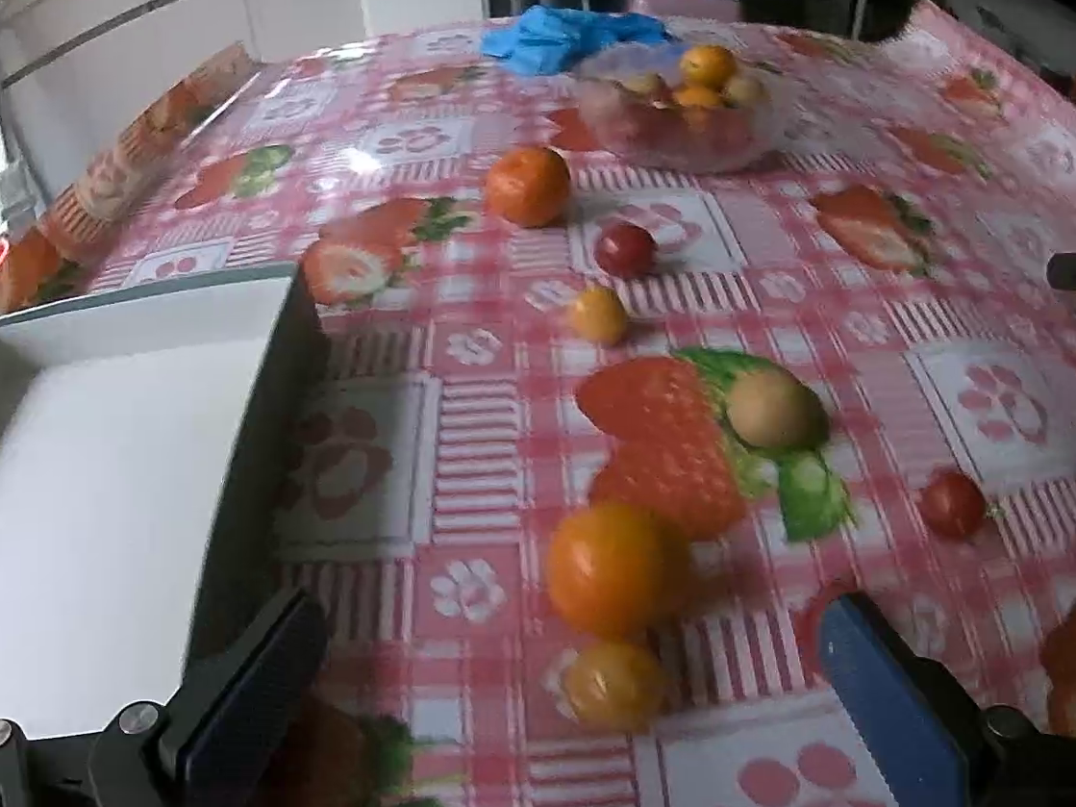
The large orange at pixel [613, 568] has a width of 3.5 cm.
The vector from the large orange at pixel [613, 568] to the small yellow fruit at pixel [613, 686] has a length of 2.8 cm.
Checking the white tray at pixel [84, 458] against the small yellow fruit at pixel [613, 686], the one with less depth is the small yellow fruit.
